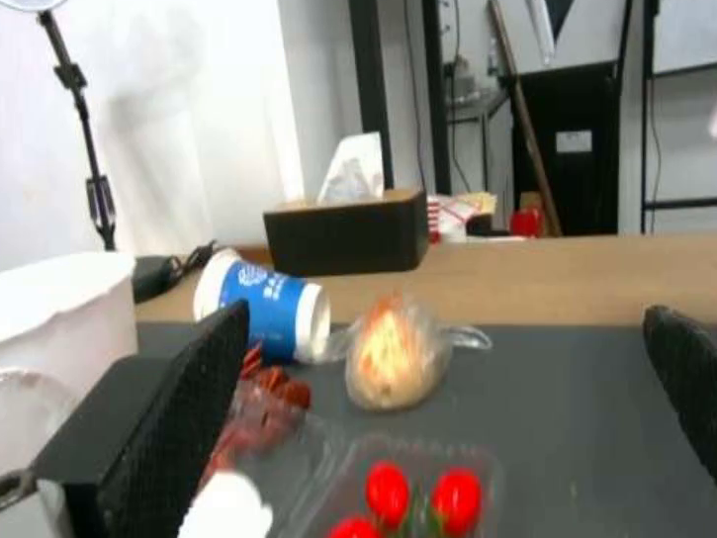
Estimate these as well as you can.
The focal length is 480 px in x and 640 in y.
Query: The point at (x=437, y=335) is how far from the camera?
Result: The point at (x=437, y=335) sits 415 millimetres from the camera.
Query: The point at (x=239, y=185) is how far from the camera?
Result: The point at (x=239, y=185) sits 812 millimetres from the camera.
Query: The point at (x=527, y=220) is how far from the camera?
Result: The point at (x=527, y=220) sits 2468 millimetres from the camera.
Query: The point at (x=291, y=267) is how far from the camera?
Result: The point at (x=291, y=267) sits 737 millimetres from the camera.
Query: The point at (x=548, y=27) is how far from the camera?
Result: The point at (x=548, y=27) sits 1075 millimetres from the camera.
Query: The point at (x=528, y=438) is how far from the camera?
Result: The point at (x=528, y=438) sits 344 millimetres from the camera.
